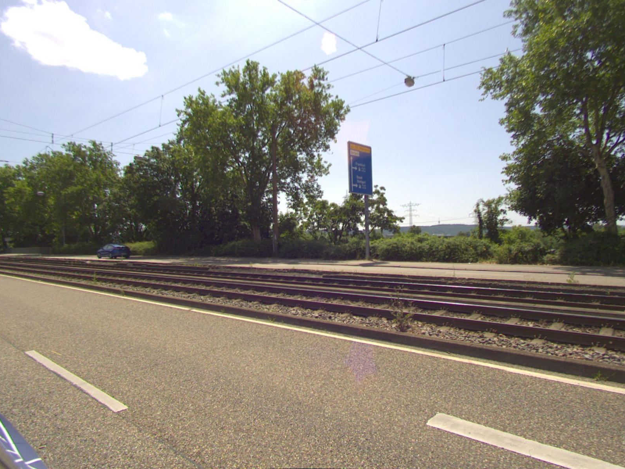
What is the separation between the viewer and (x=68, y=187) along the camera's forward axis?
58136 millimetres

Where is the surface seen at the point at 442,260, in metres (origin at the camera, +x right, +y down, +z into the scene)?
(7.96, 1.57, 23.87)

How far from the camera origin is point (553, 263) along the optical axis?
20.2 metres

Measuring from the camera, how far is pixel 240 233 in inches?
1758

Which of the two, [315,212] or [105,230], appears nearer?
[315,212]

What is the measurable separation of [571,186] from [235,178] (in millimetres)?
27631

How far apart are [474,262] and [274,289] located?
1540 centimetres

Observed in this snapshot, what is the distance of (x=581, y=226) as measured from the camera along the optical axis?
73.3 ft

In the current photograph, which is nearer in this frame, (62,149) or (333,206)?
(333,206)

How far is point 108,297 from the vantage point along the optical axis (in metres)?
11.6

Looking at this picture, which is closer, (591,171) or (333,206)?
(591,171)

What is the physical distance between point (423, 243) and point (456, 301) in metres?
17.7

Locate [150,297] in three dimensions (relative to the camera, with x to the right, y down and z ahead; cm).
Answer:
(-447, 169, 1078)

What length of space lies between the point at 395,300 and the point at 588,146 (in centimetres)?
1821

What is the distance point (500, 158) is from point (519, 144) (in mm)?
2469

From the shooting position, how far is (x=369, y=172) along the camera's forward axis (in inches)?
1080

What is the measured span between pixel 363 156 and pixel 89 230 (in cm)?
5337

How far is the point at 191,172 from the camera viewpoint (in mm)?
36814

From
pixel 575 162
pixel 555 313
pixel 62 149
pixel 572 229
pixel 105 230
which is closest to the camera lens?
pixel 555 313

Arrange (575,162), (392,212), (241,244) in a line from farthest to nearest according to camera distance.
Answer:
(241,244) → (392,212) → (575,162)

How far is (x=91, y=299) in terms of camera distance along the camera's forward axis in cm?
1124

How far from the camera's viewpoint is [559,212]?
72.8 ft

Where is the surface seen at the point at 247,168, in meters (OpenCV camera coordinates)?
(-5.55, -5.53, 33.41)
